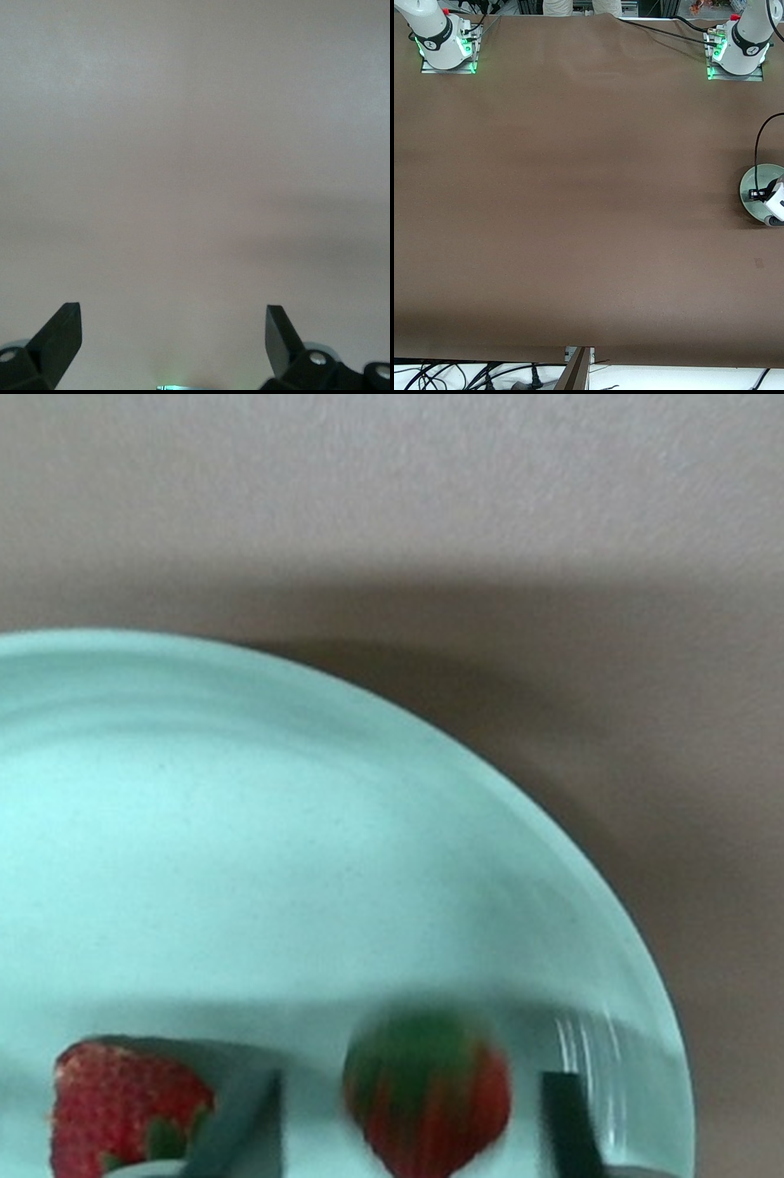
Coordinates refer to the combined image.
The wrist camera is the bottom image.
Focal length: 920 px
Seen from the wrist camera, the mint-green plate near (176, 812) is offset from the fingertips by 1.7 inches left.
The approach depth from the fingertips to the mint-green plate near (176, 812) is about 0.4 inches.
